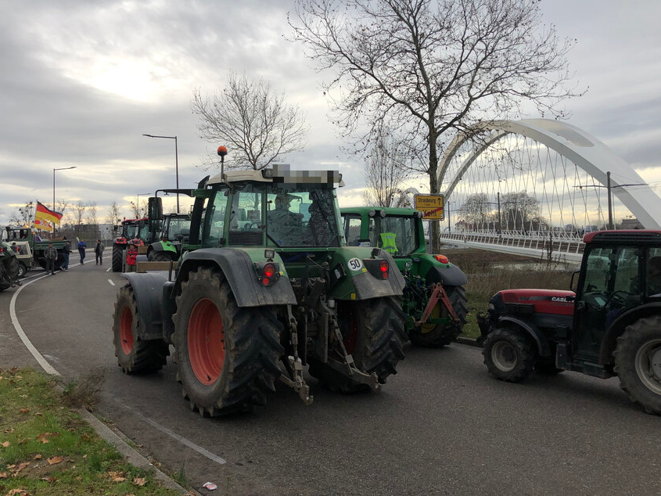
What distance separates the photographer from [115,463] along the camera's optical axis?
395 cm

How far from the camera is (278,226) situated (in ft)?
18.9

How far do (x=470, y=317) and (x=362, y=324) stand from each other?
20.8 feet

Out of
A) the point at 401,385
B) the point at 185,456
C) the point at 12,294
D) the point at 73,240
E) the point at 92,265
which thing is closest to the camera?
the point at 185,456

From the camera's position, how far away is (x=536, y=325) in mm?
6795

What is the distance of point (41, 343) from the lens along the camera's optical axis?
9.10 m

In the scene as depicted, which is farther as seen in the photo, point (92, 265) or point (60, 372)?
point (92, 265)

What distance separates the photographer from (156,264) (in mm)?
8811

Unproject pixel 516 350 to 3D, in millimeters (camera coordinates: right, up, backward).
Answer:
(2307, -1276, -6790)

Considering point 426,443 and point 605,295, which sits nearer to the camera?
point 426,443

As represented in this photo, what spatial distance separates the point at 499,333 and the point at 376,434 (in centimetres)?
276

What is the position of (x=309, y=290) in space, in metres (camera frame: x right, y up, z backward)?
(-0.22, -0.44, -5.54)

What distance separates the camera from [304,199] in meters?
5.93

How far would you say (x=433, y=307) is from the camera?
28.3 ft

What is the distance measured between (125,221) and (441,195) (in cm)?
2034

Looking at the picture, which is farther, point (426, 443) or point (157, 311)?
point (157, 311)

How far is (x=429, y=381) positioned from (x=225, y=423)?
2.85 metres

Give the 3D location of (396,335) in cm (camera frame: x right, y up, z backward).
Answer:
(70, -92, -573)

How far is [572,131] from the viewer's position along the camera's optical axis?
136 feet

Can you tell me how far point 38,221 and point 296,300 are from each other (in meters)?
28.9

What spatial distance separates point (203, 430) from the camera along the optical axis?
5.01 m

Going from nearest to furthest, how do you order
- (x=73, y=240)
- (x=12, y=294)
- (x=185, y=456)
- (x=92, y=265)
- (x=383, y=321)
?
1. (x=185, y=456)
2. (x=383, y=321)
3. (x=12, y=294)
4. (x=92, y=265)
5. (x=73, y=240)

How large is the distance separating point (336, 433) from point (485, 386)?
8.34 feet
